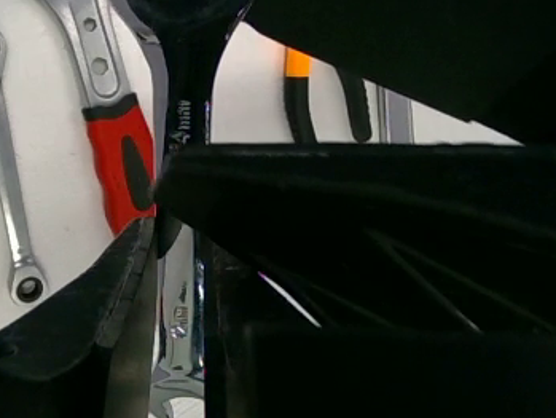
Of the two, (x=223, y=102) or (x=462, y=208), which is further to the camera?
(x=223, y=102)

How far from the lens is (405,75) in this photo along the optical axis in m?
0.141

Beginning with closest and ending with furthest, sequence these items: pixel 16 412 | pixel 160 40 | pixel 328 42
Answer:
pixel 16 412
pixel 160 40
pixel 328 42

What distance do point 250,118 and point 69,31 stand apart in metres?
0.121

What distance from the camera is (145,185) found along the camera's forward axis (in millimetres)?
315

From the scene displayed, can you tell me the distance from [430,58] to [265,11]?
37 mm

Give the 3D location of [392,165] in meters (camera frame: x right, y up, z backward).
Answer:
(0.015, 0.006, -0.086)

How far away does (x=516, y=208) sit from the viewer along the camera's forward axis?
7.8cm

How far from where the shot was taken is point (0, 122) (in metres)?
0.274

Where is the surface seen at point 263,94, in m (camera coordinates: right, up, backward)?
(-0.009, 0.067, -0.365)

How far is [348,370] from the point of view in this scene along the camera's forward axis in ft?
0.112

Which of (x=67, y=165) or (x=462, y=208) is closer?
(x=462, y=208)

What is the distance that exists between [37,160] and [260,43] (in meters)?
0.144

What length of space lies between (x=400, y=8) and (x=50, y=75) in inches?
8.31

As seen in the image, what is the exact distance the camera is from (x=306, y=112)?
37.3 centimetres

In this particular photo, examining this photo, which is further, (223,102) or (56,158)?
(223,102)

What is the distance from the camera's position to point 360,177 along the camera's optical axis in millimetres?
86

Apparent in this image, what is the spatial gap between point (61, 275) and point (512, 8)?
0.844 feet

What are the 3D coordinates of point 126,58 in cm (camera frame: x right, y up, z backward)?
(-7.7, 7.7, -30.9)

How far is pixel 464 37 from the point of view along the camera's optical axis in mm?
129

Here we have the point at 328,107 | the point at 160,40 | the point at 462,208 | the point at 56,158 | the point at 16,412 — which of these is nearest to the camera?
the point at 16,412

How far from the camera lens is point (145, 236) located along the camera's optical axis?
12.8 centimetres

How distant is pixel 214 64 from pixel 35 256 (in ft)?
0.730
